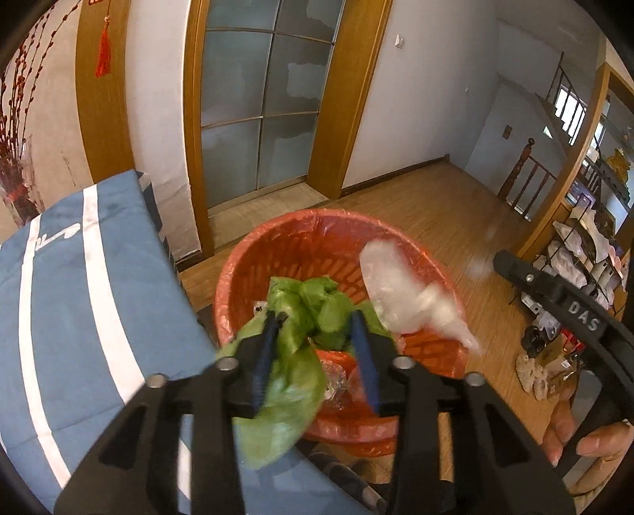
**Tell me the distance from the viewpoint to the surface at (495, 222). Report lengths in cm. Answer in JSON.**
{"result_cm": 220.4}

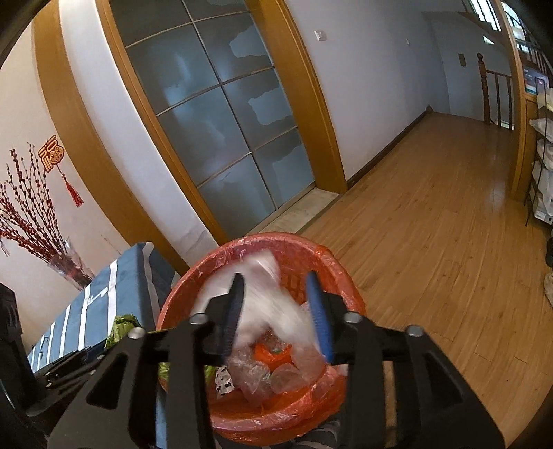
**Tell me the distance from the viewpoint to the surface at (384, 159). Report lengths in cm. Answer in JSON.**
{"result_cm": 180.7}

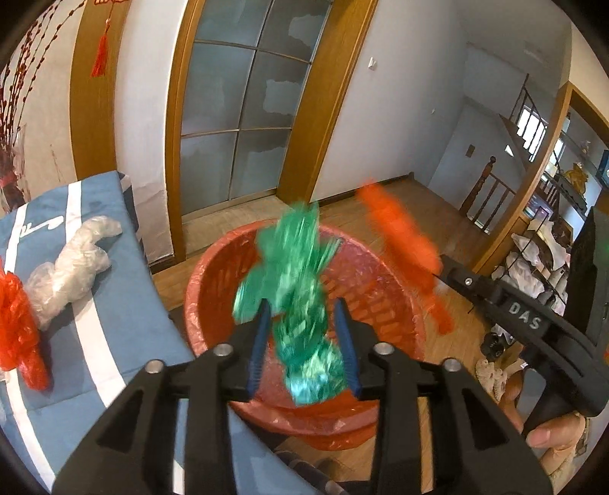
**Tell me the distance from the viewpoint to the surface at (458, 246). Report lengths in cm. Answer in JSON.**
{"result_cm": 224.5}

